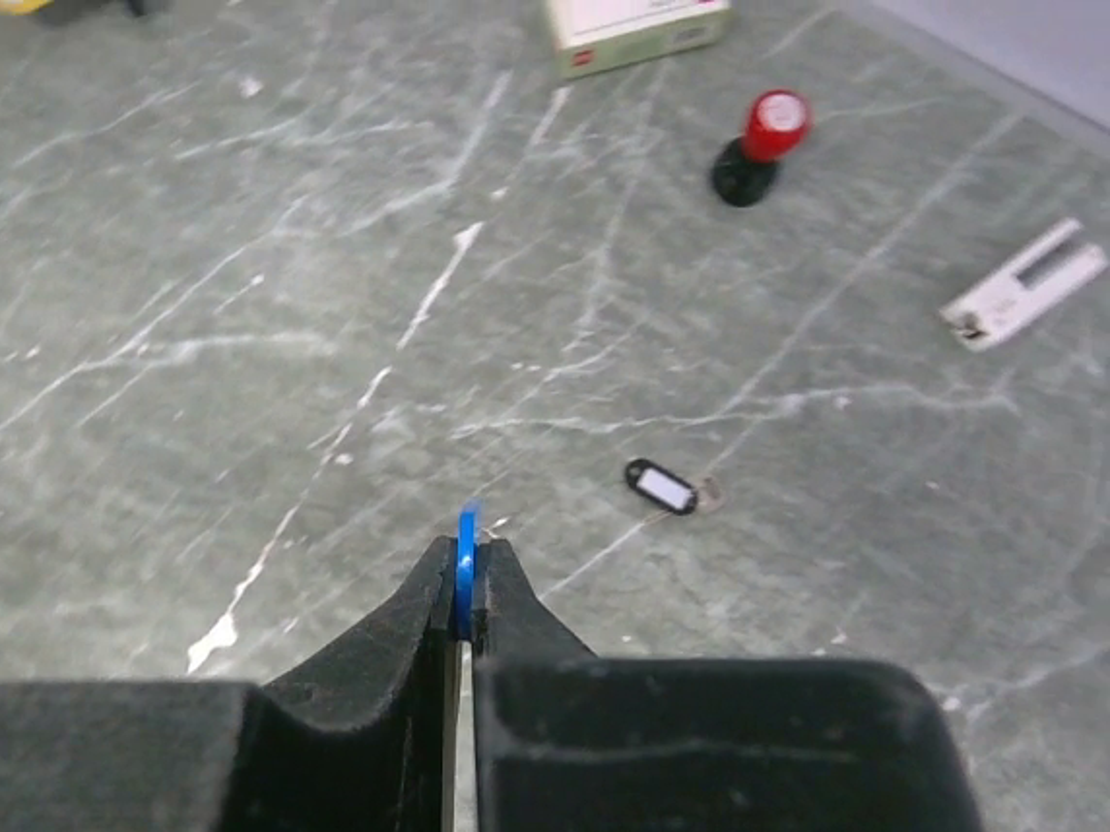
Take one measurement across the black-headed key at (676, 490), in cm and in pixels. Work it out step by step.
True size ≈ 6.0 cm
Edge pixels: (625, 475), (718, 504)
Apparent size = sqrt((718 - 625)^2 + (504 - 475)^2) = 97 px
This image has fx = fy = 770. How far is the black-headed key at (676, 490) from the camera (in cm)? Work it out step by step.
Distance = focal length * true size / apparent size = 770 * 6.0 / 97 = 47.6 cm
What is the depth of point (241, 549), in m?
0.456
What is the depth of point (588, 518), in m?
0.467
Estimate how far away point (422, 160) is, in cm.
50.1
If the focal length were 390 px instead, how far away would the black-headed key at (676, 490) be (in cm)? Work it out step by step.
Distance = focal length * true size / apparent size = 390 * 6.0 / 97 = 24.1 cm
